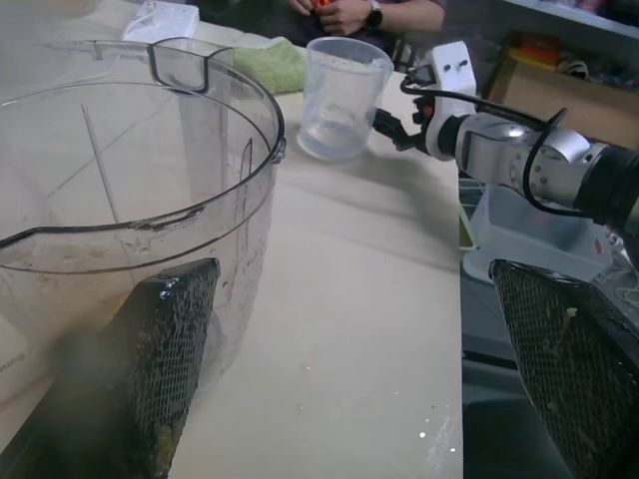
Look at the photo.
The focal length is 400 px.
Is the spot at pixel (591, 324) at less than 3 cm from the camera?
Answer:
no
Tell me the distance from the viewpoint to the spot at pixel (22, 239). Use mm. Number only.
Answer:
96
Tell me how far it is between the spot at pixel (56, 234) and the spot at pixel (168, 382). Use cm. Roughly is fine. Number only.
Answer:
6
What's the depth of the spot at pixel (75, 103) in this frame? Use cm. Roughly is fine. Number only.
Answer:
19
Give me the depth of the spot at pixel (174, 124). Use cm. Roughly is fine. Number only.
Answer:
21
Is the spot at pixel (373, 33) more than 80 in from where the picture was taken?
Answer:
no
